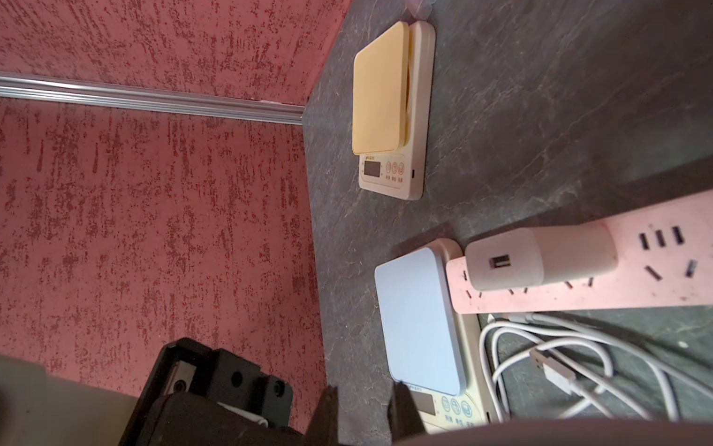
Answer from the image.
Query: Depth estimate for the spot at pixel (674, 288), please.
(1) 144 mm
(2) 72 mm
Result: 1
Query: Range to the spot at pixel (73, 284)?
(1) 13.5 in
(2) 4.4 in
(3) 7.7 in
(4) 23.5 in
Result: 4
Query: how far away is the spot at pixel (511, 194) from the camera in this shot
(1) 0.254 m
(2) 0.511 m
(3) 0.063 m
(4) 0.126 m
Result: 1
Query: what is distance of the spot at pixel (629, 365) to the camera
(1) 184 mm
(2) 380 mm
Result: 1
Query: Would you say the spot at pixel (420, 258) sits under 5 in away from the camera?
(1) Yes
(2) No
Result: 2
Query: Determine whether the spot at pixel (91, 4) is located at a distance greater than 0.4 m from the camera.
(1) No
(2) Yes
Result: 2
